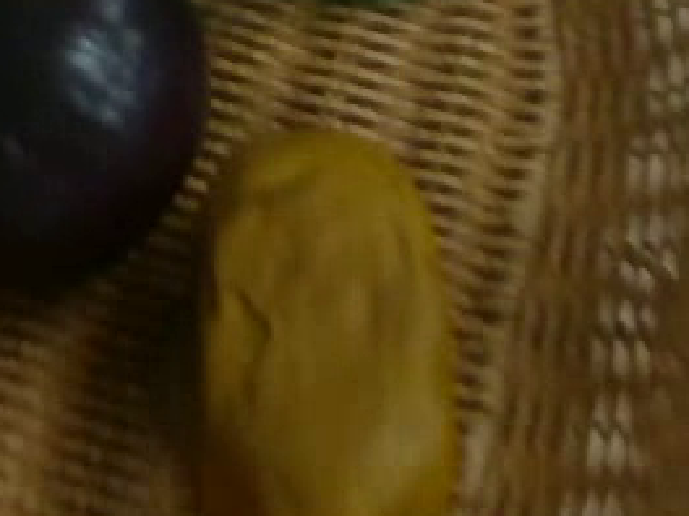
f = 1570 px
the spot at (562,314) depth = 35.5 centimetres
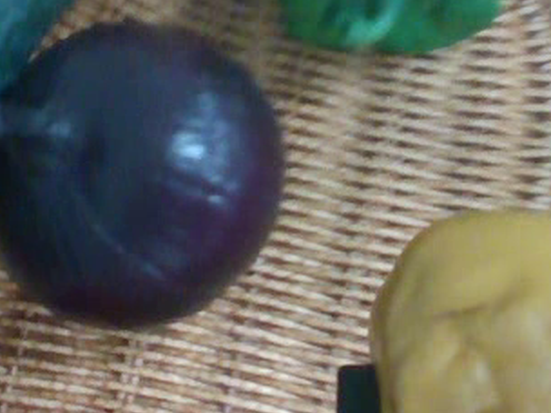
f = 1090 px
the spot at (156,200) depth = 25.9 centimetres
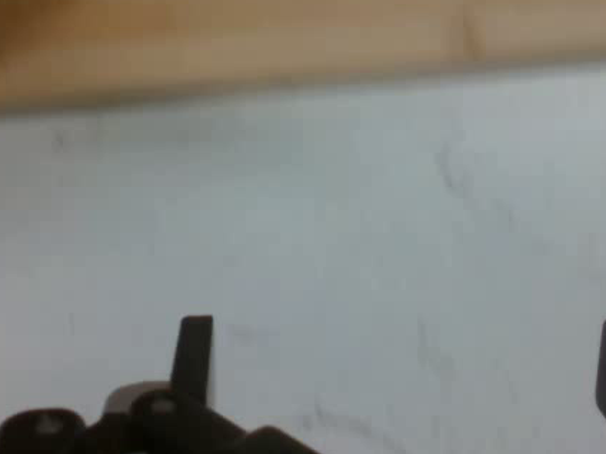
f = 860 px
the spot at (506,350) depth = 39.4 centimetres
